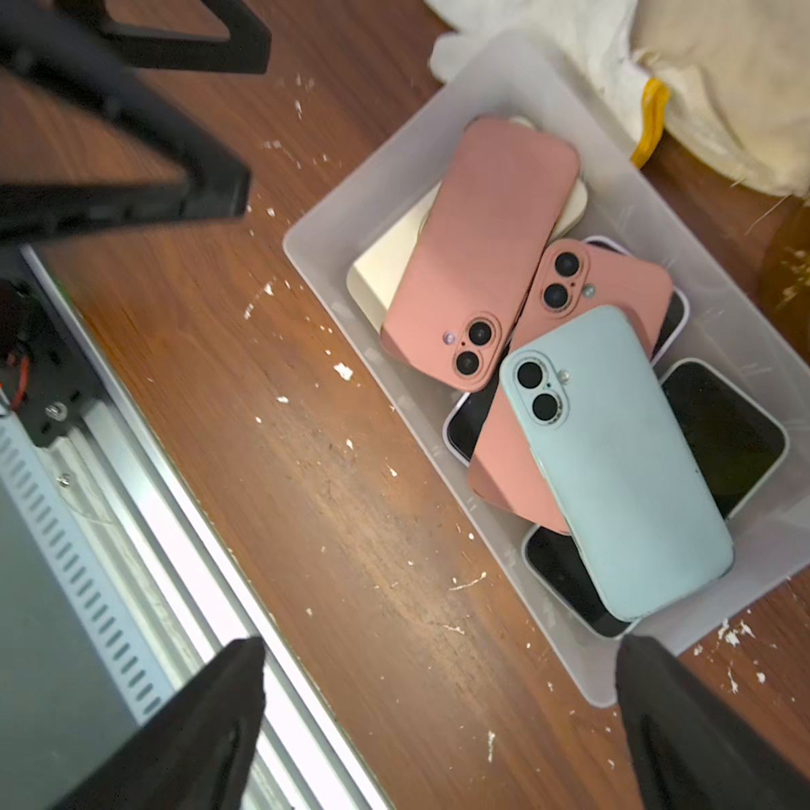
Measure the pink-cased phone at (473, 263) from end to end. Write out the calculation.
True size: about 15.2 cm
Endpoints: (427, 374), (530, 129)
Size in pixels = sqrt((530 - 427)^2 + (374 - 129)^2) = 266 px
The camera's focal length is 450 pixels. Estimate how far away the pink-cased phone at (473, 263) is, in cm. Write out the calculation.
Distance from the camera = focal length * true size / size in pixels = 450 * 15.2 / 266 = 25.7 cm
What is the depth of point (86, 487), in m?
0.356
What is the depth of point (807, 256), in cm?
25.1
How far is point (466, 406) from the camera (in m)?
0.282
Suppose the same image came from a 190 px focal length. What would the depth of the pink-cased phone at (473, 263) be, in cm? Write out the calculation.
Distance from the camera = focal length * true size / size in pixels = 190 * 15.2 / 266 = 10.9 cm
